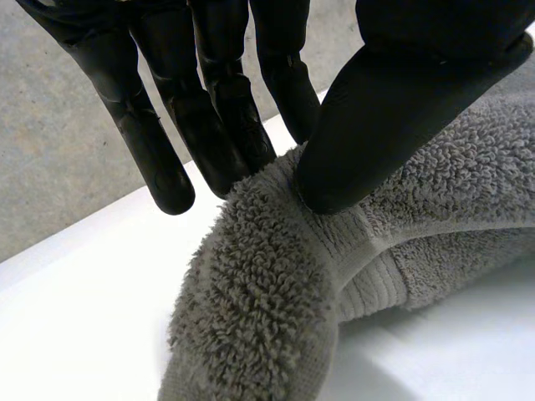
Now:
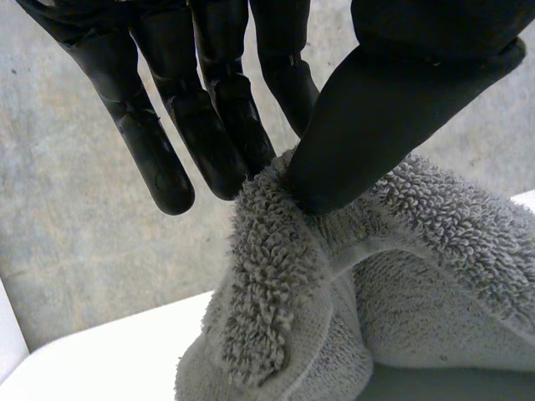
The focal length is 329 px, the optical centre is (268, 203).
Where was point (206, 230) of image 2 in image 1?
[99, 132]
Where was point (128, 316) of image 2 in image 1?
[36, 243]
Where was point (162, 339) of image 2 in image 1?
[81, 244]
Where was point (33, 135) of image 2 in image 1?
out of view
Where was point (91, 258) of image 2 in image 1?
out of view
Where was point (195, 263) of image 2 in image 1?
[97, 171]
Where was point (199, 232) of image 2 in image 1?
[91, 136]
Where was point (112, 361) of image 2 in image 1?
[29, 278]
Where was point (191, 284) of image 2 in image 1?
[100, 194]
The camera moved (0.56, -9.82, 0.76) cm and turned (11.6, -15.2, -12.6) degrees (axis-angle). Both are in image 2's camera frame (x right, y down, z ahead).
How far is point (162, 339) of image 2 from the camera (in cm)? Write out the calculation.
Match in image 1: (81, 244)
Lens distortion: small
Without the rotation = (81, 244) rotated by (-11.6, 15.2, 12.6) degrees = (168, 275)
Parallax in y = 275 - 339 = -64 px
Pixels from centre = 275 - 203 = 72 px
Depth = (focal length · move down - pixels from centre · move ahead) / parallax = (329 · (-9.82) - 72 · 0.76) / (-64) = (-3230.78 - 54.72) / (-64) = -3285.5 / (-64) = 51.3 cm
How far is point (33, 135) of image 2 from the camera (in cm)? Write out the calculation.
Match in image 1: out of view, so can't triangulate
Depth by eye ≈ 56.1 cm
